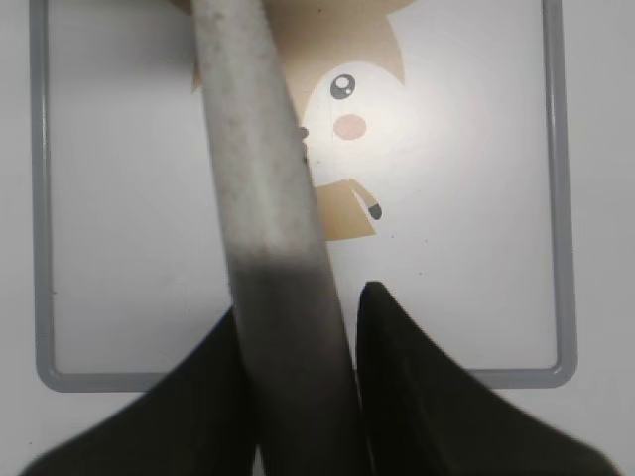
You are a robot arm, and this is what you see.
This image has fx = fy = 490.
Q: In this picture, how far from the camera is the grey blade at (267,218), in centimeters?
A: Estimated at 8.5 centimeters.
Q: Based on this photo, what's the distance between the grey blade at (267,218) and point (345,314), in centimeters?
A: approx 12.7 centimeters
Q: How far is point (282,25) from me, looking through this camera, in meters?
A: Its depth is about 0.207 meters.
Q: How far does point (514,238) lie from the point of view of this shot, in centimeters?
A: I'd say 20.0 centimeters.
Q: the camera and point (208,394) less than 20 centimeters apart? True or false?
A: True
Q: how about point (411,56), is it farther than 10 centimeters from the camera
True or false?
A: True
